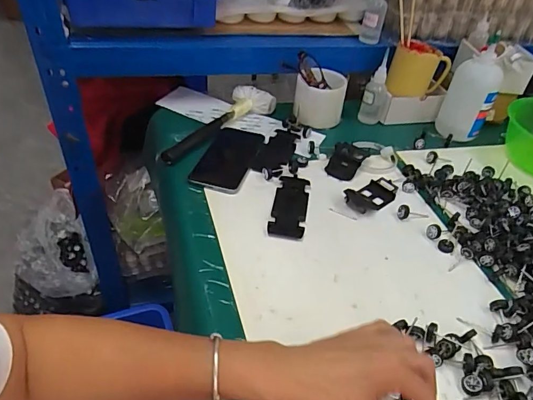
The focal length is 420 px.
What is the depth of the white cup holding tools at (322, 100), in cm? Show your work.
Endpoints: (318, 67), (318, 129)
Actual span ≈ 11.2 cm
Span in pixels = 129 - 67 = 62 px
Distance = focal length * actual span / span in pixels = 420 * 11.2 / 62 = 75.9 cm
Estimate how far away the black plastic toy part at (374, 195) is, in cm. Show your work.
Endpoints: (347, 205), (397, 187)
Actual span ≈ 7.9 cm
Span in pixels = sqrt((397 - 347)^2 + (205 - 187)^2) = 53 px
Distance = focal length * actual span / span in pixels = 420 * 7.9 / 53 = 62.6 cm
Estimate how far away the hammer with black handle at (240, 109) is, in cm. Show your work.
Endpoints: (160, 155), (274, 96)
Actual span ≈ 21.6 cm
Span in pixels = sqrt((274 - 160)^2 + (155 - 96)^2) = 128 px
Distance = focal length * actual span / span in pixels = 420 * 21.6 / 128 = 70.9 cm
